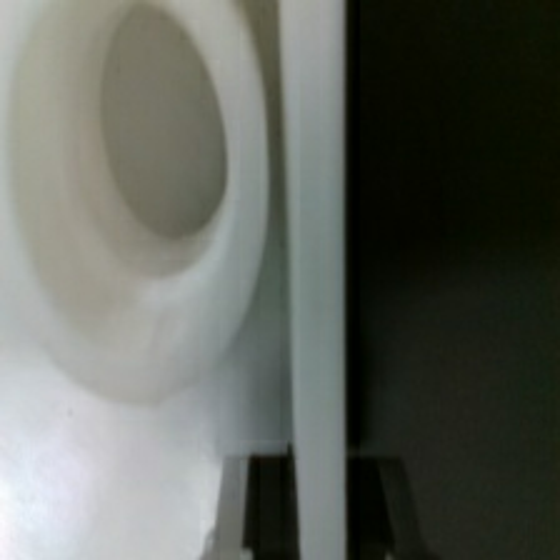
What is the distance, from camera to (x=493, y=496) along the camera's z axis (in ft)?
0.338

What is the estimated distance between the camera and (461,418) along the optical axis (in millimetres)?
98

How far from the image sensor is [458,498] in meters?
0.103

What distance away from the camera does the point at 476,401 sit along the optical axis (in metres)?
0.097

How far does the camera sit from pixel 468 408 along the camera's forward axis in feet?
0.319
